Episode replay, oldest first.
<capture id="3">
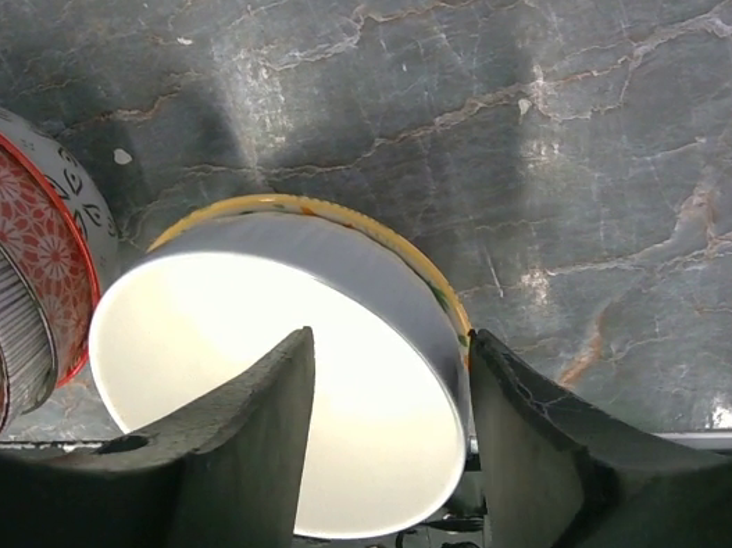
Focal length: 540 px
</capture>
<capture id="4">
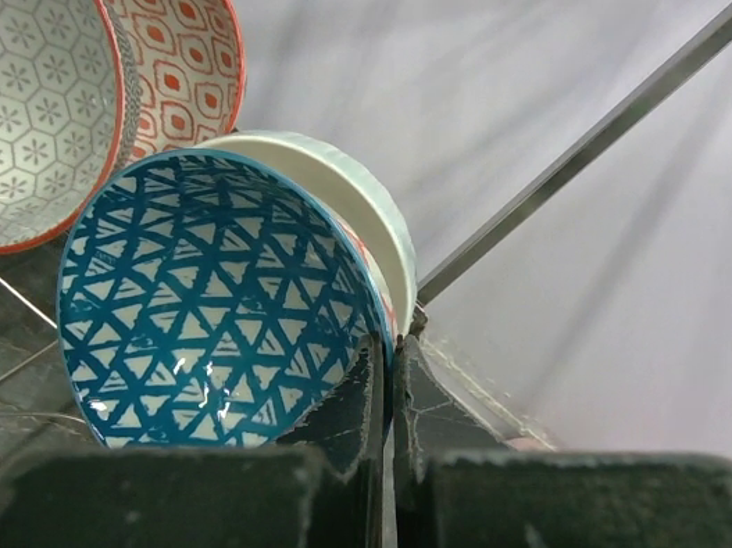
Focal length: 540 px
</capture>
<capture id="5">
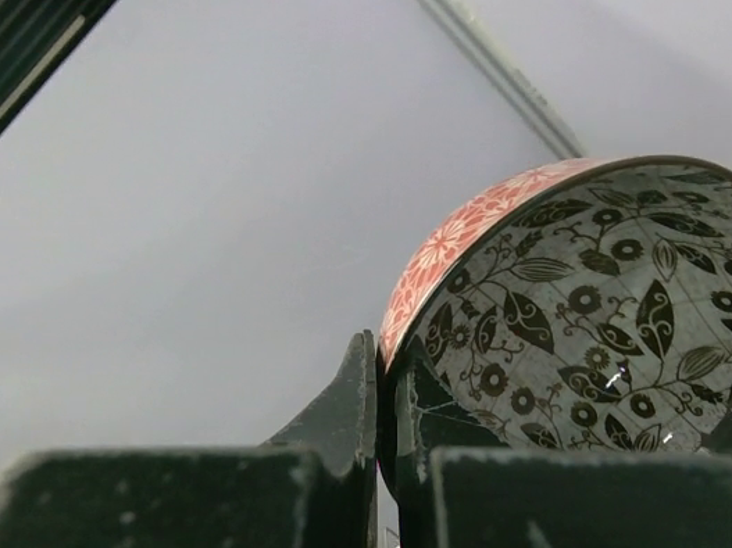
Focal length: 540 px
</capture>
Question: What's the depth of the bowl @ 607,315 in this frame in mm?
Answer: 179 mm

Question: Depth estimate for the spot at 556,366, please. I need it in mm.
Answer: 182 mm

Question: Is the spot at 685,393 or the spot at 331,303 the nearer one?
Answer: the spot at 685,393

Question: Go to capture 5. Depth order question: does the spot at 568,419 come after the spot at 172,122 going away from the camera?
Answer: no

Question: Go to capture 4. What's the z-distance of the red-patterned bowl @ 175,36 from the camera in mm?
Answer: 290 mm

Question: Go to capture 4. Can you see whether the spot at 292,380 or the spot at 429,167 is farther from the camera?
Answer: the spot at 429,167

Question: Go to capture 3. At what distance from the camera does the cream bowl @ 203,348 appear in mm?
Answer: 184 mm

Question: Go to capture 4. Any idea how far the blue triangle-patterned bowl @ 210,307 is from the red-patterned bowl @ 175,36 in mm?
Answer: 175 mm

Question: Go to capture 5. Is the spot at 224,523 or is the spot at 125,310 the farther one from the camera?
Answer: the spot at 125,310

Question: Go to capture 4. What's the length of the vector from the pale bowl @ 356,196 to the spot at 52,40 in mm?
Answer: 138 mm

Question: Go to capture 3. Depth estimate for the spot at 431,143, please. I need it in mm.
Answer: 200 mm

